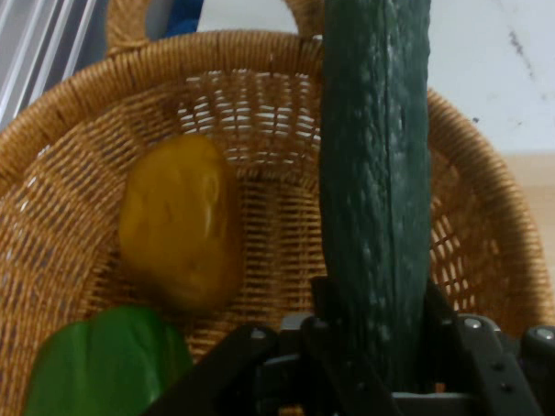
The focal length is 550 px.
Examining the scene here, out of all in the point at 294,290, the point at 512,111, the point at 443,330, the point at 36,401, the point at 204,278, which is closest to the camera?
the point at 443,330

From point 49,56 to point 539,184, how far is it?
1.234 feet

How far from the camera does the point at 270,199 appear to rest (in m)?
0.30

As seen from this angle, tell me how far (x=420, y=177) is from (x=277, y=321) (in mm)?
143

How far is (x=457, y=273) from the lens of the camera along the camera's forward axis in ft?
0.82

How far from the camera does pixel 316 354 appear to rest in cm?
11.8

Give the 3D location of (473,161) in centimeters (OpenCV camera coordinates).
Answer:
(8.2, -1.9, 23.3)

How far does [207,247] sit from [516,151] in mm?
187

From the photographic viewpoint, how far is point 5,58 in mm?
442

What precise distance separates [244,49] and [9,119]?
9.56 inches

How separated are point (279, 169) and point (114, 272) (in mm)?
104

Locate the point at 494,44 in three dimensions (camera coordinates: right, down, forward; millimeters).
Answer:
(136, -103, 349)

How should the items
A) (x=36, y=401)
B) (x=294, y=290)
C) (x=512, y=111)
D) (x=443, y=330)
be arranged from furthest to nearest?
1. (x=512, y=111)
2. (x=294, y=290)
3. (x=36, y=401)
4. (x=443, y=330)

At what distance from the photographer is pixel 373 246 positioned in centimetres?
14.6

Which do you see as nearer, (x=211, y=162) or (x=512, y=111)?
(x=211, y=162)

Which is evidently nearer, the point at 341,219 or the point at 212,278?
the point at 341,219

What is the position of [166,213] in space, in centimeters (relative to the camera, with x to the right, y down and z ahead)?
(-5.1, 0.3, 25.5)

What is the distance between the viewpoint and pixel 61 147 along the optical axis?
0.903ft

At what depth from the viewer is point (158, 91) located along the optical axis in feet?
0.92

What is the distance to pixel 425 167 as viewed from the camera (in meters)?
0.15

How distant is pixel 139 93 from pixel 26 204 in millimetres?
78

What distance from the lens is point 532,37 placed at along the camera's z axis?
0.35 m

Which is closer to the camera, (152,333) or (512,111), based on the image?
(152,333)
